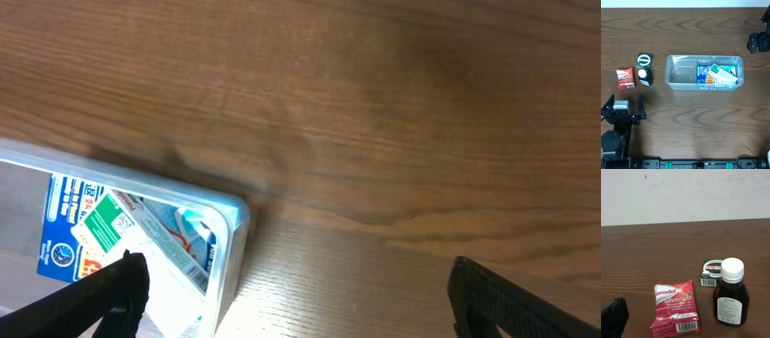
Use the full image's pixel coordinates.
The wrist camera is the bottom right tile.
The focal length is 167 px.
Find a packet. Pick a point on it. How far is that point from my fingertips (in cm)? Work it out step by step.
Where the fingertips would meet: pixel (700, 305), depth ≈ 9.5 cm
Packet: pixel (676, 314), depth ≈ 24.0 cm
Ahead = object depth - fingertip depth = 24.0 - 9.5 = 14.5 cm
Right of the fingertips ≈ -3.6 cm
Down from the fingertips ≈ 6.6 cm
Straight-line distance = √(ahead² + right² + down²) = √(14.5² + (-3.6)² + 6.6²) = 16.3 cm
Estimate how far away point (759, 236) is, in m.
0.499
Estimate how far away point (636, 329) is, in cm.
26.4
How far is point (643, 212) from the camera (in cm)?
60.9
